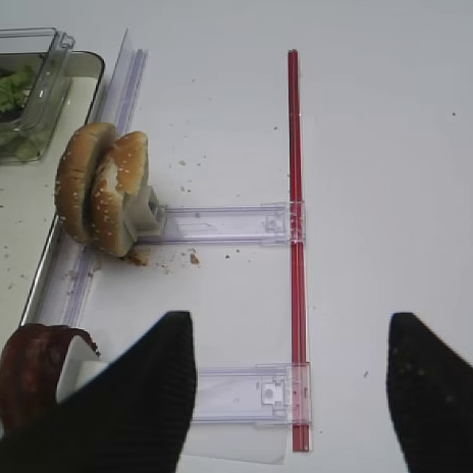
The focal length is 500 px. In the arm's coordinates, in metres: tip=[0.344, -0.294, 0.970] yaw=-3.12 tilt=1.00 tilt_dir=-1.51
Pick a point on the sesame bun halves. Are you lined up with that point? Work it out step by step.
Sesame bun halves: pixel (101, 187)
Spot straight below the gripper: (310, 465)
Error right in the image: about -0.128 m
Error up in the image: about 0.147 m
Image right, in the arm's axes = (cos(yaw), sin(yaw)) = (cos(-3.12), sin(-3.12)) = (-1.000, -0.022)
Image up, in the arm's axes = (-sin(yaw), cos(yaw)) = (0.022, -1.000)
Move = error right * image right + error up * image up = -0.128 * (-1.000, -0.022) + 0.147 * (0.022, -1.000) = (0.131, -0.144) m
New position = tip + move = (0.344, -0.294) + (0.131, -0.144) = (0.475, -0.438) m
Distance to move = sqrt(0.131^2 + (-0.144)^2) = 0.195 m
Lined up (within 0.02 m)? 0.195 >= 0.02, so no
